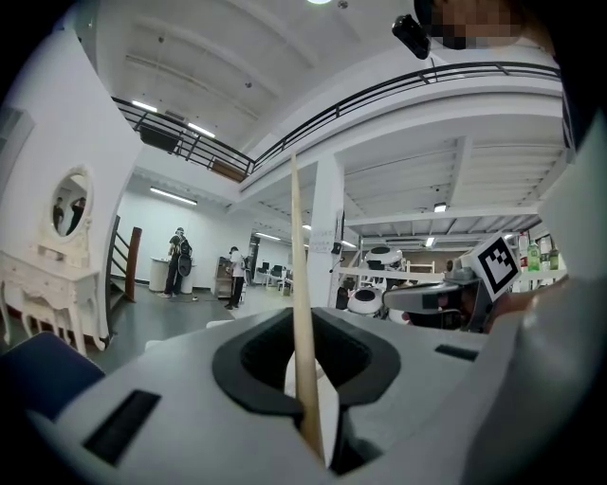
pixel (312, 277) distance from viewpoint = 128 cm
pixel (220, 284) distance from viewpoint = 384 cm
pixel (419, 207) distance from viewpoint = 262 cm
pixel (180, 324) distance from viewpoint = 161 cm
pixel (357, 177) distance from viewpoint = 217 cm
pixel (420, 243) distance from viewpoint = 442 cm
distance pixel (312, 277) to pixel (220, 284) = 373 cm
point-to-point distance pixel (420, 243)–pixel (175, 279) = 760 cm
